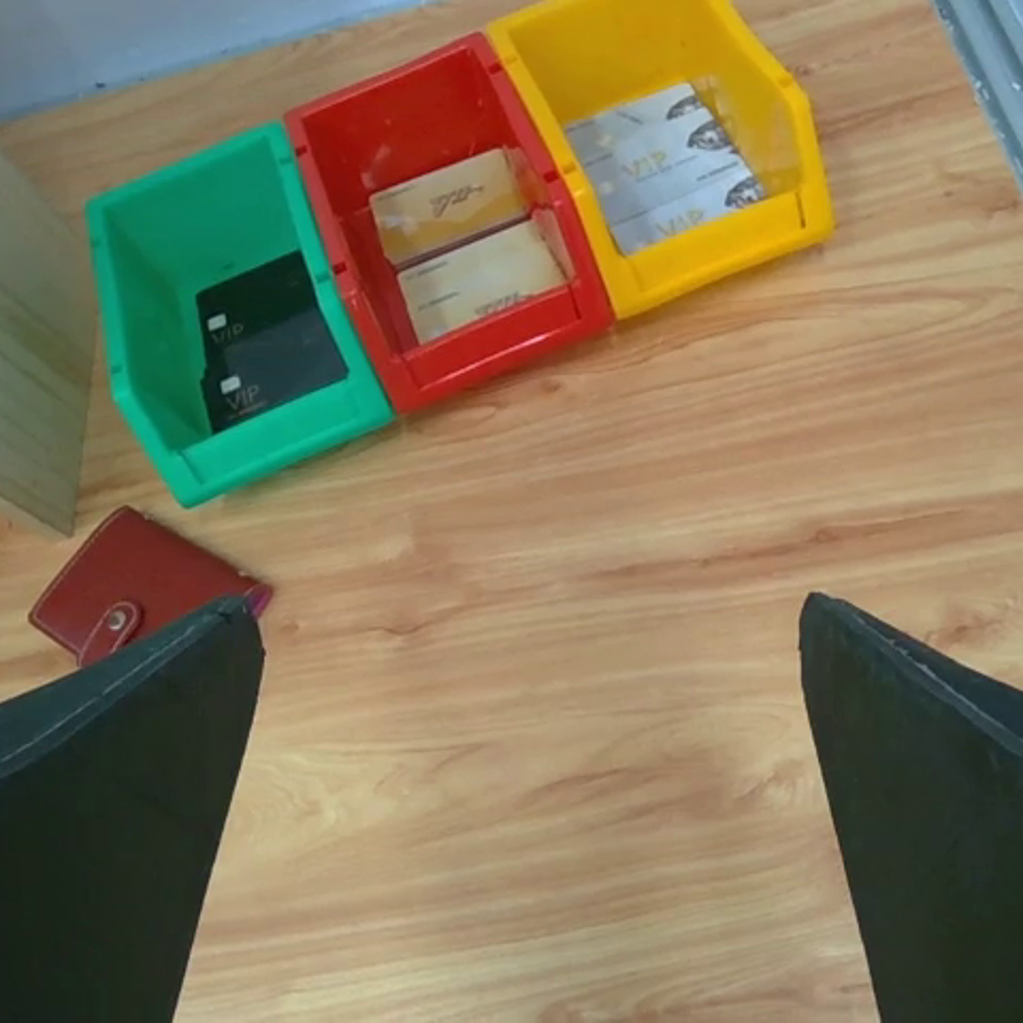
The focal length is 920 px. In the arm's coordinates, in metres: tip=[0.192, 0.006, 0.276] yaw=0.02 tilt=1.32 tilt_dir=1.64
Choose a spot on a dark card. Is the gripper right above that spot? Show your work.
Dark card: pixel (269, 346)
Where the gripper would land: (638, 815)
Offset right in the image ≈ -0.198 m
Offset up in the image ≈ 0.261 m
Image right, in the arm's axes = (cos(yaw), sin(yaw)) = (cos(0.02), sin(0.02)) = (1.000, 0.020)
Image up, in the arm's axes = (-sin(yaw), cos(yaw)) = (-0.020, 1.000)
Move = offset right × image right + offset up × image up = -0.198 × (1.000, 0.020) + 0.261 × (-0.020, 1.000) = (-0.203, 0.257) m
New position = tip + move = (0.192, 0.006) + (-0.203, 0.257) = (-0.011, 0.263) m
Distance to move = √((-0.203)² + 0.257²) = 0.328 m
Lined up (within 0.02 m)? 0.328 ≥ 0.02, so no
